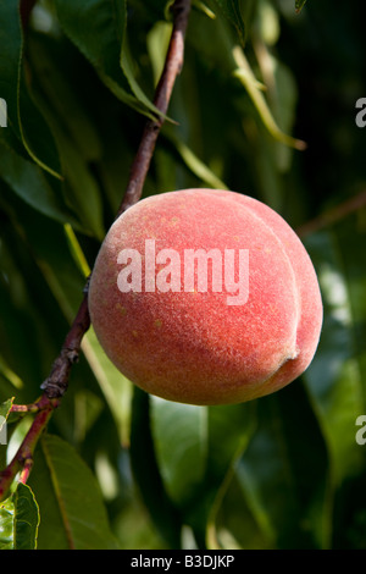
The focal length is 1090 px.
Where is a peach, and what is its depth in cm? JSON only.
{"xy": [206, 297], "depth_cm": 33.5}
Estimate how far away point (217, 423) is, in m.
0.466
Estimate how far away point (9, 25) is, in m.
0.371
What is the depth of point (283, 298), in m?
0.344
